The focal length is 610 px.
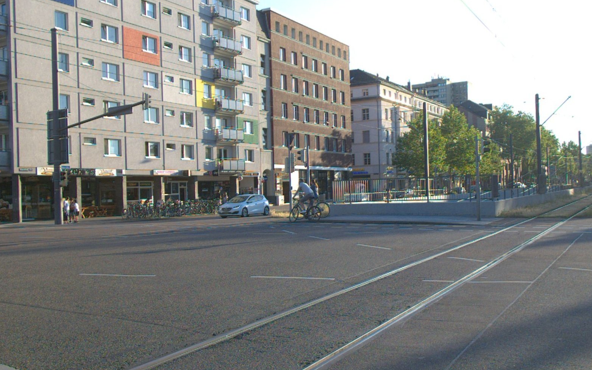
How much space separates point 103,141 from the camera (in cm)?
4651

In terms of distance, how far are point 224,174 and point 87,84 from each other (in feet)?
57.8

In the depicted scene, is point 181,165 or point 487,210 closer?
point 487,210

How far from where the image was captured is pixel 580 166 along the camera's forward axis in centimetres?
7261

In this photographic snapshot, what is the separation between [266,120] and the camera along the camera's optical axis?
66744 millimetres

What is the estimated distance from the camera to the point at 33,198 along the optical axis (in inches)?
1890

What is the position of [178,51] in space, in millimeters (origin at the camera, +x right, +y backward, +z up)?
(-10443, -54149, 11301)

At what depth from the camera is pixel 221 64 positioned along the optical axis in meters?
61.4

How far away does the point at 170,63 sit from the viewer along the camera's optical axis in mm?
53353

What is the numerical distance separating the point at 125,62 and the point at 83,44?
13.8ft

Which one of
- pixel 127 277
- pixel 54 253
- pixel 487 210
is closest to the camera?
pixel 127 277

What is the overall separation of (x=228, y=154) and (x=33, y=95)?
22766 mm

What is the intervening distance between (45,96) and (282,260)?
33741mm

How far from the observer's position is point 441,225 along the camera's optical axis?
22052mm

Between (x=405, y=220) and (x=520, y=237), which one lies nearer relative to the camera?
(x=520, y=237)

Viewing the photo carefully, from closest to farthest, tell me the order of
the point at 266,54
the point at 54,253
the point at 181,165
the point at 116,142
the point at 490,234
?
1. the point at 54,253
2. the point at 490,234
3. the point at 116,142
4. the point at 181,165
5. the point at 266,54

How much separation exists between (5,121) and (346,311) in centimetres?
3821

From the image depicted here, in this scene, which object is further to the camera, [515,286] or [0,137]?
[0,137]

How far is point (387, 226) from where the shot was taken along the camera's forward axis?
72.1ft

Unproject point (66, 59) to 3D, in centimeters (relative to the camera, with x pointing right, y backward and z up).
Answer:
(-1652, -4402, 860)

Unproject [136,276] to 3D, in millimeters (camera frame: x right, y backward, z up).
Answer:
(-2855, -10937, -1550)

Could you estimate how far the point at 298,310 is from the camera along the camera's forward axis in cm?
779

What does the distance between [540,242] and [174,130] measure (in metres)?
42.2
